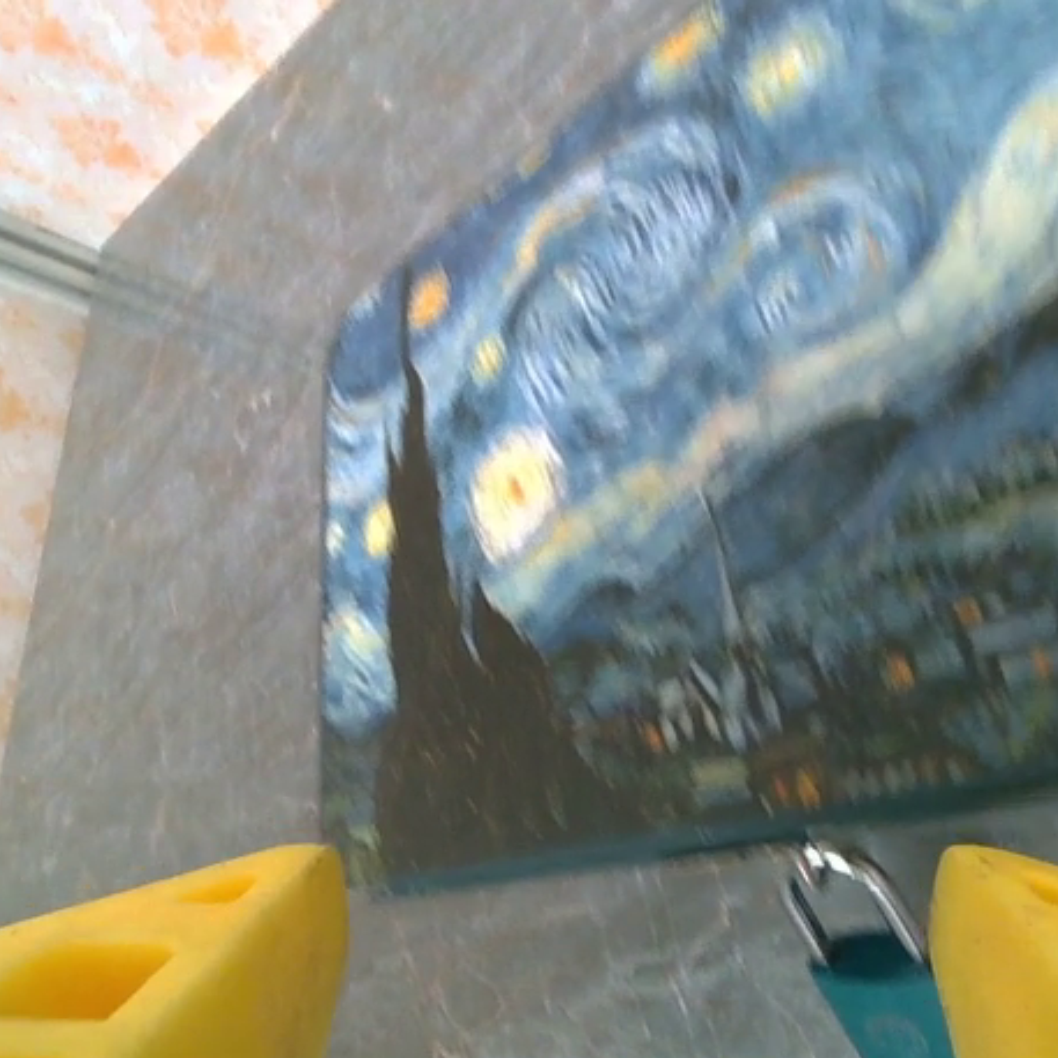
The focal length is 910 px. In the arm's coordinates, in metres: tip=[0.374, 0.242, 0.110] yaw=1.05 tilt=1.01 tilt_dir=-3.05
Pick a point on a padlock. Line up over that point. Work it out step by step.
Padlock: at (876, 982)
Spot straight below the gripper: (753, 882)
Gap right in the picture ≈ -0.010 m (as if seen from straight overhead; perspective puts the point's pixel right of the landing spot)
Gap up in the picture ≈ -0.017 m
Picture right, in the arm's axes = (cos(yaw), sin(yaw)) = (cos(1.05), sin(1.05)) = (0.498, 0.867)
Picture up, in the arm's axes = (-sin(yaw), cos(yaw)) = (-0.867, 0.498)
Move = gap right × picture right + gap up × picture up = -0.010 × (0.498, 0.867) + (-0.017) × (-0.867, 0.498) = (0.010, -0.017) m
New position = tip + move = (0.374, 0.242) + (0.010, -0.017) = (0.384, 0.225) m
Distance to move = √(0.010² + (-0.017)²) = 0.01972 m
Lined up to begin with (within 0.02 m)? 0.01972 < 0.02, so yes
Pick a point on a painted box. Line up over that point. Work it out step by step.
Painted box: at (862, 438)
Spot straight below the gripper: (753, 882)
Gap right in the picture ≈ 0.020 m
Gap up in the picture ≈ 0.050 m
Picture right, in the arm's axes = (cos(yaw), sin(yaw)) = (cos(1.05), sin(1.05)) = (0.498, 0.867)
Picture up, in the arm's axes = (-sin(yaw), cos(yaw)) = (-0.867, 0.498)
Move = gap right × picture right + gap up × picture up = 0.020 × (0.498, 0.867) + 0.050 × (-0.867, 0.498) = (-0.033, 0.042) m
New position = tip + move = (0.374, 0.242) + (-0.033, 0.042) = (0.341, 0.284) m
Distance to move = √((-0.033)² + 0.042²) = 0.053 m
Lined up to begin with (within 0.02 m)? 0.053 ≥ 0.02, so no
